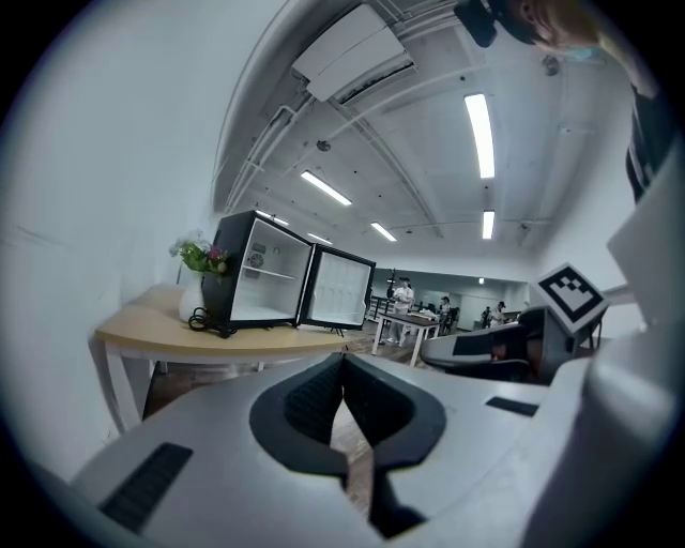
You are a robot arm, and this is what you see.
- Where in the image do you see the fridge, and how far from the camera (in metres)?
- (231, 279), 0.6 meters
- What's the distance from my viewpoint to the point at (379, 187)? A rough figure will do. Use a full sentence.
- The distance between the lens and the point at (379, 187) is 3.6 meters.
